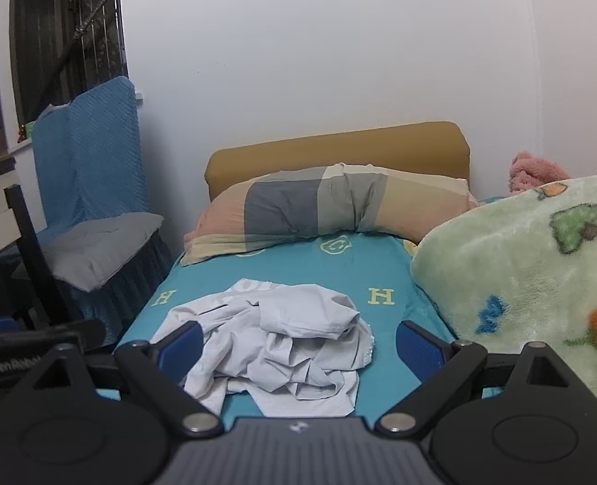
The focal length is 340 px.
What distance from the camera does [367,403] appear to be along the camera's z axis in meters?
0.339

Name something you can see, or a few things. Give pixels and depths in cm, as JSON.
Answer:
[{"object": "sheet", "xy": [308, 265], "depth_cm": 65.2}]

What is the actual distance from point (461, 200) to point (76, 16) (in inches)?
72.31

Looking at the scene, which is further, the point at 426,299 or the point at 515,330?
the point at 426,299

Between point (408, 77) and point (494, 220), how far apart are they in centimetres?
76.9

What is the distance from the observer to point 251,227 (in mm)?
728

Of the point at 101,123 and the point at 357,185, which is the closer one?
the point at 357,185

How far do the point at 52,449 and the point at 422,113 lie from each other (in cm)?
117.9

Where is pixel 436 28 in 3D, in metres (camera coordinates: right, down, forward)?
(0.460, -0.716, 0.890)

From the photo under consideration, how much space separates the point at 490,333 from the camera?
350 mm

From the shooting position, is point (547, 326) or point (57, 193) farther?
point (57, 193)

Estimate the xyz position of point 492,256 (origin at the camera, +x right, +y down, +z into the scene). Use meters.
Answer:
(0.244, 0.017, 0.372)

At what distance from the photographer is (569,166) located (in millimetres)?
819

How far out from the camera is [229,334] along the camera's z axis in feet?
1.375

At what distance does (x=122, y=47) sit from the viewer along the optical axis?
1068mm

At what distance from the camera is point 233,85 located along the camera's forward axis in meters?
1.078

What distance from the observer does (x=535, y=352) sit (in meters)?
0.075

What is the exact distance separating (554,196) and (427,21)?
84.6cm
